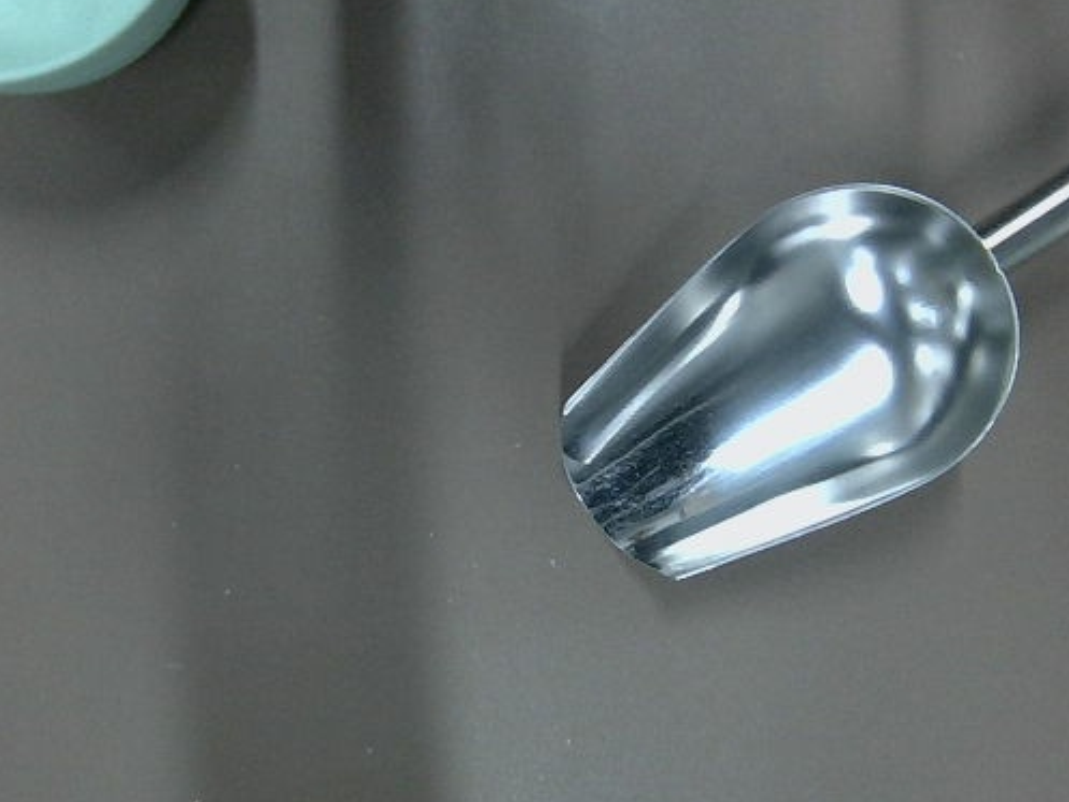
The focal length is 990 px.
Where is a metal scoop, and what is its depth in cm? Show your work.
Pixel: (831, 362)
Endpoints: (860, 186), (966, 452)
Size in pixels = √((966 − 860)² + (452 − 186)²) = 286 px
True size ≈ 8.9 cm
Distance = focal length × true size ÷ size in pixels = 990 × 8.9 ÷ 286 = 30.8 cm
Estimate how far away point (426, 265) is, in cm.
34.7
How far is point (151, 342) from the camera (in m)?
0.349
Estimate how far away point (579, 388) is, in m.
0.348
